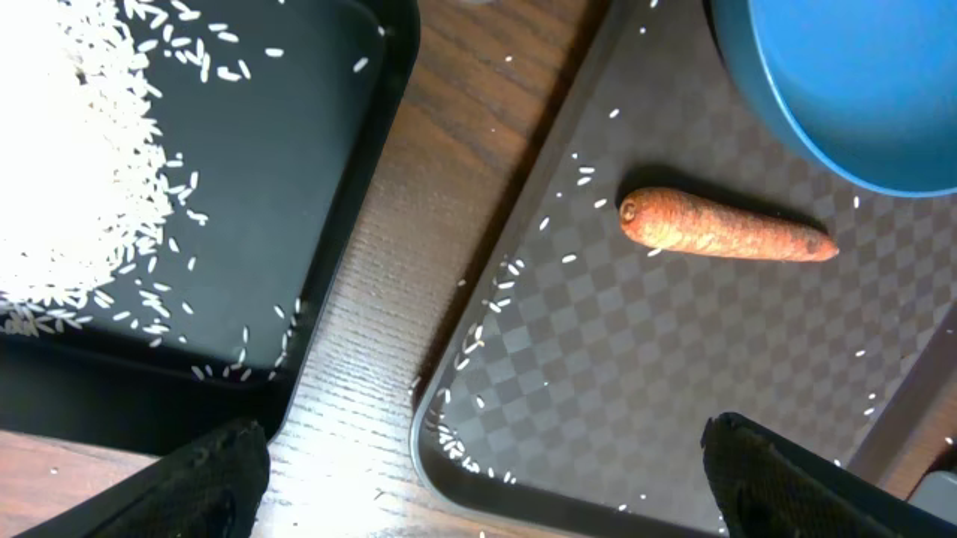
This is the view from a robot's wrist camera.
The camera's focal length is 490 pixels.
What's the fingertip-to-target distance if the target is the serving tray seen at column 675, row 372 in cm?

About 19.6 centimetres.

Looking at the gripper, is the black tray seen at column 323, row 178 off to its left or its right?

Left.

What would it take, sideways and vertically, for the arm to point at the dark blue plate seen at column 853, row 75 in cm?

17.8 centimetres right, 5.5 centimetres up.

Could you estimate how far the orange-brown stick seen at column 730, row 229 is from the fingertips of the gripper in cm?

About 17.0 centimetres.

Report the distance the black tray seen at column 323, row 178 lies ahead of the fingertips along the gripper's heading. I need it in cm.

About 12.0 centimetres.

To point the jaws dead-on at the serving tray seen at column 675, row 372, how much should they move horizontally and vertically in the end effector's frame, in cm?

10.4 centimetres right, 9.1 centimetres down.

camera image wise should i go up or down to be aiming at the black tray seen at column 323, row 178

Up.

